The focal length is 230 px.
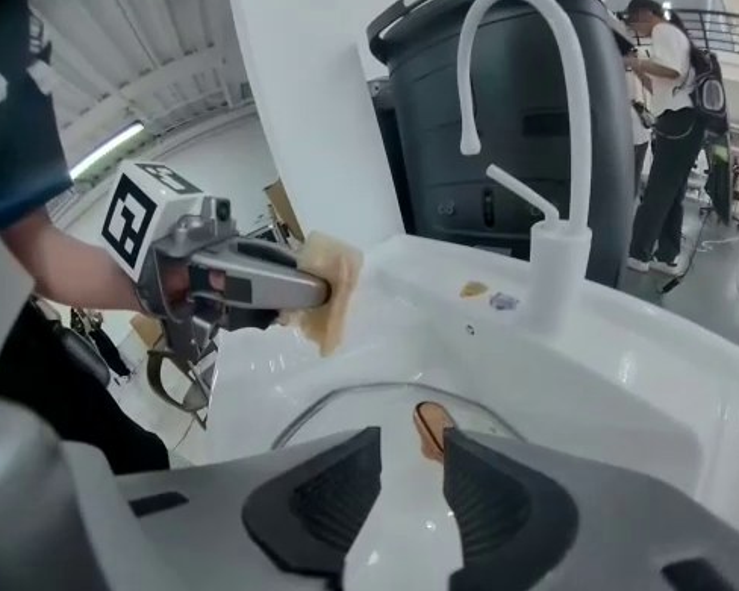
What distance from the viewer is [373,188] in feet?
1.90

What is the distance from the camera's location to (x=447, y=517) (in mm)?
197

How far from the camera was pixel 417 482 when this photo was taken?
24.8 centimetres

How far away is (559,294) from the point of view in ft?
0.56

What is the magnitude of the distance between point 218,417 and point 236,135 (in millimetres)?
3657

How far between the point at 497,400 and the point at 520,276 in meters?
0.19

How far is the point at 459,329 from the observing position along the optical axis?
32.5cm

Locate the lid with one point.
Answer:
(396,543)

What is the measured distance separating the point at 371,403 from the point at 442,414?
0.588ft

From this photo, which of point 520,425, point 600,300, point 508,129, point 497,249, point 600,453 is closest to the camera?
point 600,453

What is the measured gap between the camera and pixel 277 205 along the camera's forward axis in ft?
4.99

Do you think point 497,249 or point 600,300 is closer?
point 600,300

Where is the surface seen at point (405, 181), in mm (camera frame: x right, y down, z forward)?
(93, -330, 621)

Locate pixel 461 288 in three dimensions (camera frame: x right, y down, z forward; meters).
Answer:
(0.142, -0.012, 0.337)

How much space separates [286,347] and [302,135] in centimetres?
44.8

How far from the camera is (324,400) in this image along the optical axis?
0.34 m

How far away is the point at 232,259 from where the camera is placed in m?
0.16

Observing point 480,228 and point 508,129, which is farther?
point 480,228
